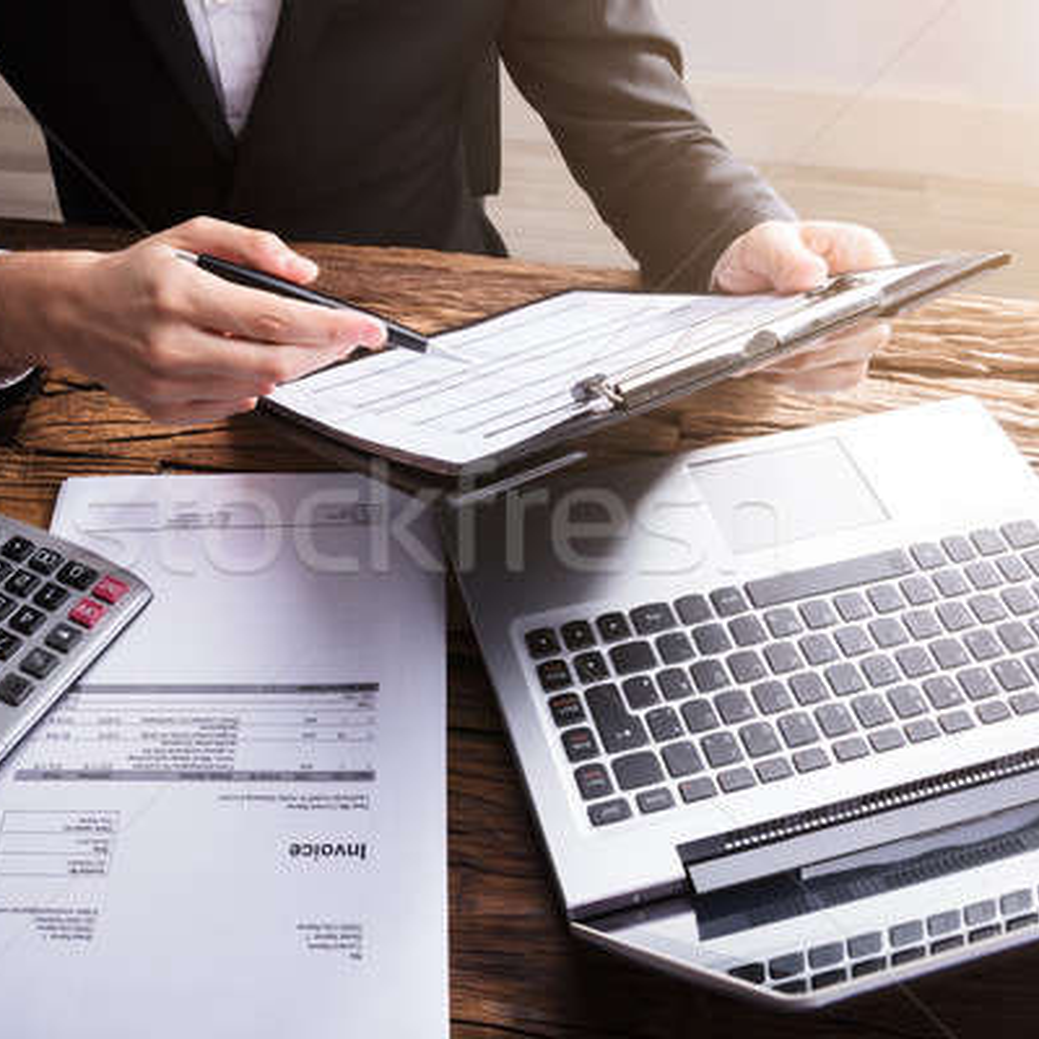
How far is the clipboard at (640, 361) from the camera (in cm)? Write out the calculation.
Edge pixels: (364, 451), (1004, 252)
Physical size ≈ 34.8 cm
Size in the image = √((1004 - 364)² + (451 - 252)²) = 670 px
Focal length ≈ 970 px
Depth = focal length × physical size / size in the image = 970 × 34.8 / 670 = 50.4 cm
